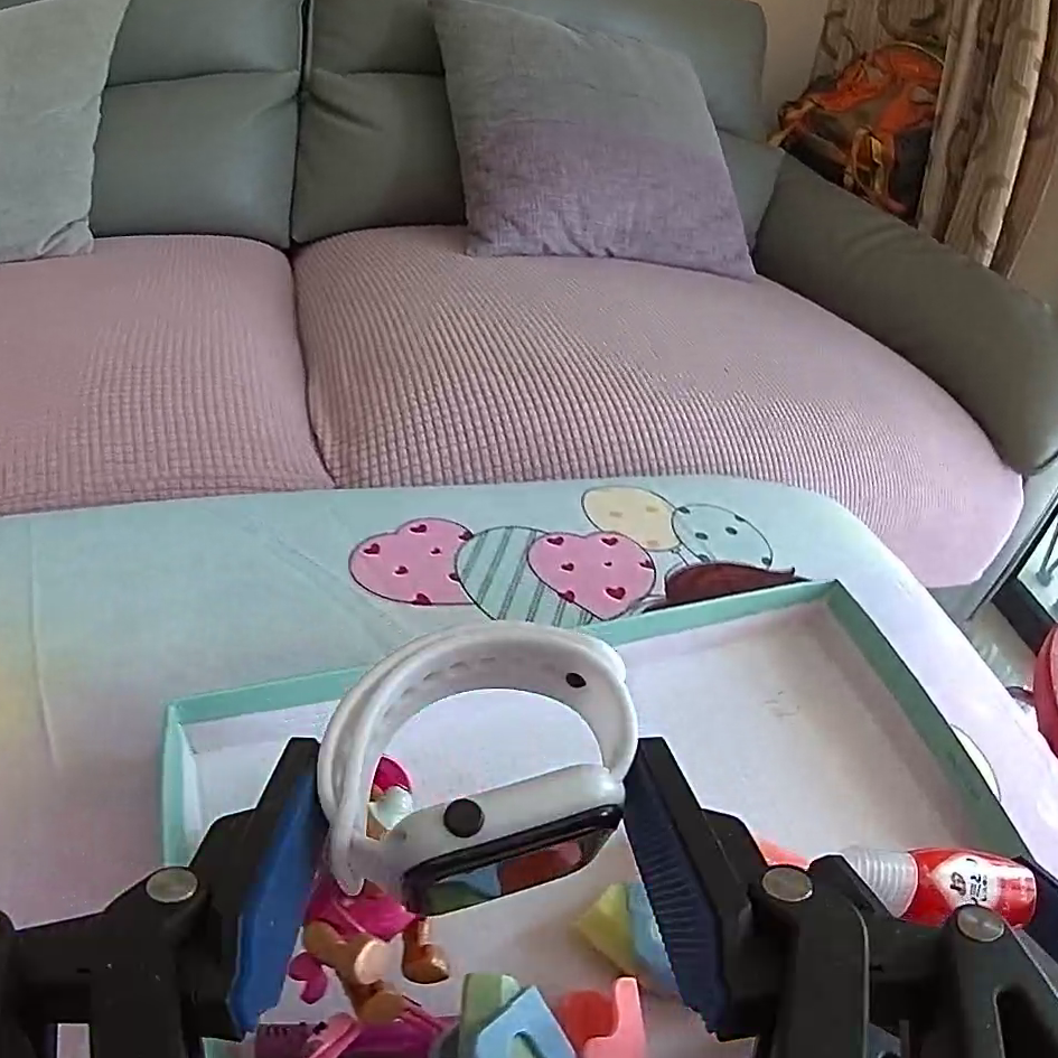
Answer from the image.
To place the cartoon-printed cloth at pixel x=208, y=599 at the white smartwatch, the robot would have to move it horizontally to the right in the image.
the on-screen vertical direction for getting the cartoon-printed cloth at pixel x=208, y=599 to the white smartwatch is down
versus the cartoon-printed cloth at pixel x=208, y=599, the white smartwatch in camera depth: closer
